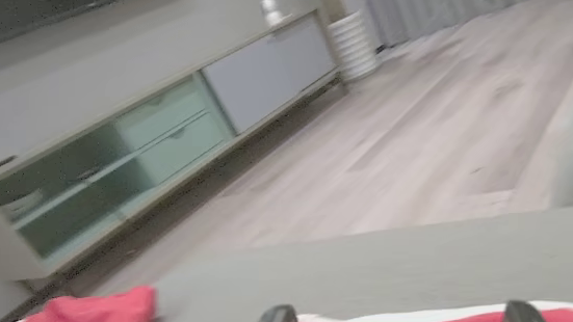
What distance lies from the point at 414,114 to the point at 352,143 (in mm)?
282

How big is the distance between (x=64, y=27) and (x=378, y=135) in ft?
4.531

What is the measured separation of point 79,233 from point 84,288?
0.697 ft

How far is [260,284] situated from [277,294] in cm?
4.0

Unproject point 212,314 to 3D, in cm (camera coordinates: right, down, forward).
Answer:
(-6.1, 12.4, 42.1)

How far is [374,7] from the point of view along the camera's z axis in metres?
4.067

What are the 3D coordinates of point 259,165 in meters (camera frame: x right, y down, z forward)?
(-0.122, 0.028, 2.568)

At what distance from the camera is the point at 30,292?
2163 mm

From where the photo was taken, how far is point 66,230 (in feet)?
6.775

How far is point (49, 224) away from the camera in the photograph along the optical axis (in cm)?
203.2

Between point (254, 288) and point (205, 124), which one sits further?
point (205, 124)

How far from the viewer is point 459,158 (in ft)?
4.902

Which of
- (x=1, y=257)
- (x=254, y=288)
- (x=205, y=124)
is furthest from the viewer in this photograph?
(x=205, y=124)

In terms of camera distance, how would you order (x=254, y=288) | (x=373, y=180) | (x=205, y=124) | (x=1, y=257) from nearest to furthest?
(x=254, y=288)
(x=373, y=180)
(x=1, y=257)
(x=205, y=124)

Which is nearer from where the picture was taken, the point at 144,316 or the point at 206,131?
the point at 144,316

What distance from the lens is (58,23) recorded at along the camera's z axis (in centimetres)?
248.3

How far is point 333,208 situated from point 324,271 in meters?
1.225

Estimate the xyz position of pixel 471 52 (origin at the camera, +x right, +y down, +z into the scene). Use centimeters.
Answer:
(94.5, -56.3, 268.1)

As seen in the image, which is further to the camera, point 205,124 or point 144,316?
point 205,124

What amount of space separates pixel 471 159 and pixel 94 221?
1.443 meters

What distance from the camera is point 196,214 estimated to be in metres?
2.308

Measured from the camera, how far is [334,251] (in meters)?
0.424

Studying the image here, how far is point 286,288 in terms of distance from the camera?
399 mm
